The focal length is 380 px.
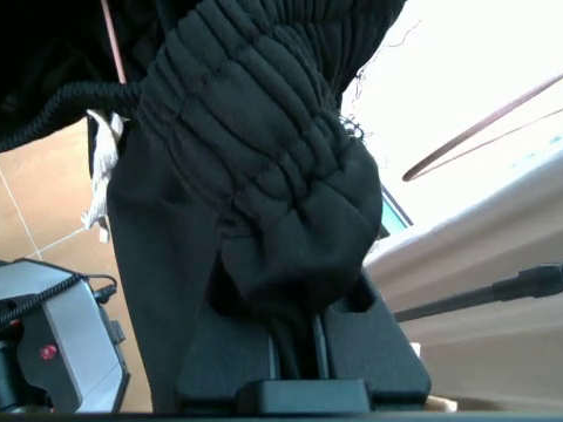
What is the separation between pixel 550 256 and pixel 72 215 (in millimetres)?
1152

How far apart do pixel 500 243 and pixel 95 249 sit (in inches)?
39.50

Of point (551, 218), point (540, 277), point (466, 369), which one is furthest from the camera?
point (466, 369)

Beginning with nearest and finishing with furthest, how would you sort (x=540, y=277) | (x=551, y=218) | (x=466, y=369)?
(x=540, y=277)
(x=551, y=218)
(x=466, y=369)

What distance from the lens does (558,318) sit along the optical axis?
65.0cm

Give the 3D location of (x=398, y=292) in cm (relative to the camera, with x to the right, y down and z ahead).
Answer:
(29.7, 20.9, 99.7)

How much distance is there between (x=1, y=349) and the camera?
29.52 inches

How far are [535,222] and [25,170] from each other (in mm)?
1261

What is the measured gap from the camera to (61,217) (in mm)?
1079

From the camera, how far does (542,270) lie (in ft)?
1.37

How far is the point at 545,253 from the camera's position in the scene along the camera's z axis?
0.61m

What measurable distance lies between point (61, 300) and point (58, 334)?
0.07 meters

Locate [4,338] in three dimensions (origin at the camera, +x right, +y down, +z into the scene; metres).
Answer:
(-0.603, 0.278, 0.763)

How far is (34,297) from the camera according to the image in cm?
78.5

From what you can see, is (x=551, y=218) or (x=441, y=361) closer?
(x=551, y=218)

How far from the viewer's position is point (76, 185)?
1119 millimetres

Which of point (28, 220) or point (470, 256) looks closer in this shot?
point (470, 256)

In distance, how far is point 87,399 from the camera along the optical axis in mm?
754

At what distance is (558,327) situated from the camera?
0.66 meters

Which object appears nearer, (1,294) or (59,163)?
(1,294)

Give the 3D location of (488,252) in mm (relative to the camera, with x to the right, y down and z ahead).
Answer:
(369, 75, 706)

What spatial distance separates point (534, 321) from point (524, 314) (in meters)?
0.02

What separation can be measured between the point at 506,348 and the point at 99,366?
33.19 inches
